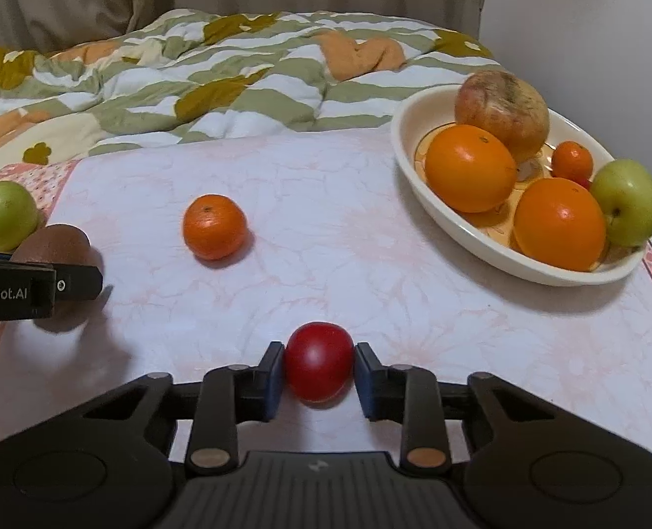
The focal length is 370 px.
Q1. distance camera the point at [326, 221]
Give it in centimetres.
A1. 22.2 cm

Q2. I want to know how far the point at [231, 256] is from the camera. Give it in centimetres.
A2. 20.5 cm

Q3. From where this photo was taken, how far away is the point at [285, 139] in centimetres?
A3. 27.1 cm

Q4. Say which is more distant from the camera: the point at [285, 216] or the point at [372, 16].
A4. The point at [372, 16]

Q5. In this picture, how far from the camera is the point at [229, 178] in centimetres?
A5. 24.3 cm

Q6. Could you estimate how far the point at [483, 275] is from the camera in centimetres?
A6. 20.0 cm

Q7. Judging from the image, how far is the point at [483, 275] from the point at [231, 256] in centimetres?
A7. 14.5 cm

